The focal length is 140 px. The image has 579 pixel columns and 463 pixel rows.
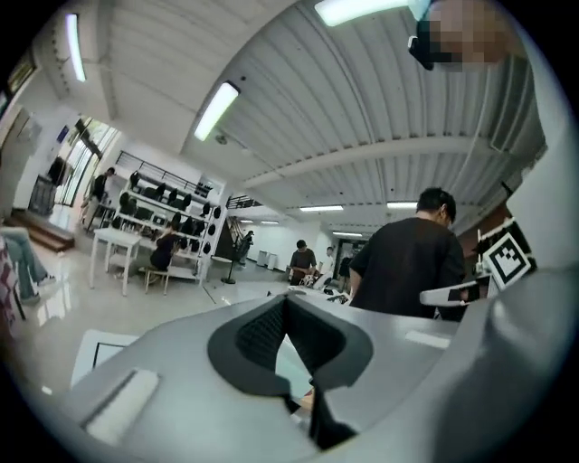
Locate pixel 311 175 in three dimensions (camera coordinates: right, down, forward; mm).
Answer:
(537, -1245, 2982)

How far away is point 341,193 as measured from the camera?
3339mm

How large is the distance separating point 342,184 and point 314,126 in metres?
1.58

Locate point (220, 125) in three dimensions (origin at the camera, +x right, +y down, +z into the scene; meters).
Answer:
(-1.227, -1.899, 1.957)

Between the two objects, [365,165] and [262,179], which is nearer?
[365,165]

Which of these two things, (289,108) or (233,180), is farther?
(233,180)

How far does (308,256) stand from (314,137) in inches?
81.25

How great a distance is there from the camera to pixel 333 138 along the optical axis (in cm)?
184.1

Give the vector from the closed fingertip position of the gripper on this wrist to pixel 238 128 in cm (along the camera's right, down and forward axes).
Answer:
(-89.0, -185.0, 190.4)

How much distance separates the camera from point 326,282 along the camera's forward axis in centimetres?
238.9

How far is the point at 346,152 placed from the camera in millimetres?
1897

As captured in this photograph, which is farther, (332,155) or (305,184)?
(305,184)

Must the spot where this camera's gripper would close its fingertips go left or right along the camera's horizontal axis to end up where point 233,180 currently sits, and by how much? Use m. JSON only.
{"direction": "left", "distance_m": 1.657}

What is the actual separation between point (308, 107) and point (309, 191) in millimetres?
2383

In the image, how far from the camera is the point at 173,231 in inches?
75.63

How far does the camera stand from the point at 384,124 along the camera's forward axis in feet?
4.25

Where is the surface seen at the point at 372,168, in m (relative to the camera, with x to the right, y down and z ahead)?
(1.555, -1.139, 2.170)

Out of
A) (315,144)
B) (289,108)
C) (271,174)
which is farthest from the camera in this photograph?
(271,174)

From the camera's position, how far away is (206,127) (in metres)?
1.57

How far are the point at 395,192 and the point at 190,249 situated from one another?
481.7cm

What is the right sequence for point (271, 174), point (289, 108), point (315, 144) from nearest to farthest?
point (289, 108) < point (315, 144) < point (271, 174)

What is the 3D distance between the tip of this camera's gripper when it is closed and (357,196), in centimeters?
373.4

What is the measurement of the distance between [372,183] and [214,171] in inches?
158.97

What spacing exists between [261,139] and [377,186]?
8.508 feet

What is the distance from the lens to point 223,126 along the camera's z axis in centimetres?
196.9

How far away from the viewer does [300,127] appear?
5.904 feet
